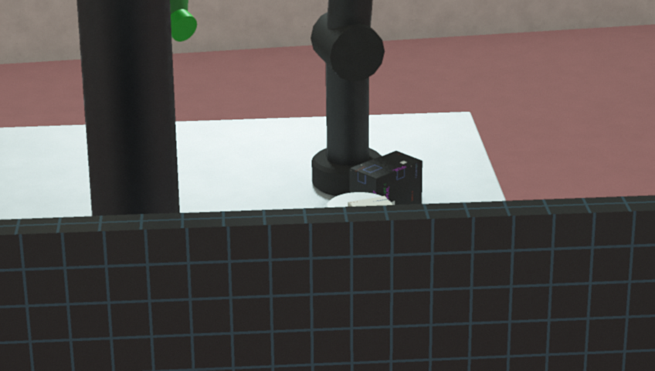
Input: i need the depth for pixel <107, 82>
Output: Somewhere near 1.32m.
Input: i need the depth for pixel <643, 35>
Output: Somewhere near 5.18m.
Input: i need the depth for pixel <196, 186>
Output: Somewhere near 2.05m.
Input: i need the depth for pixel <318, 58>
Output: Somewhere near 5.02m.
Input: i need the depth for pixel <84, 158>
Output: Somewhere near 2.14m.
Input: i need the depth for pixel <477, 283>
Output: Somewhere near 0.93m.
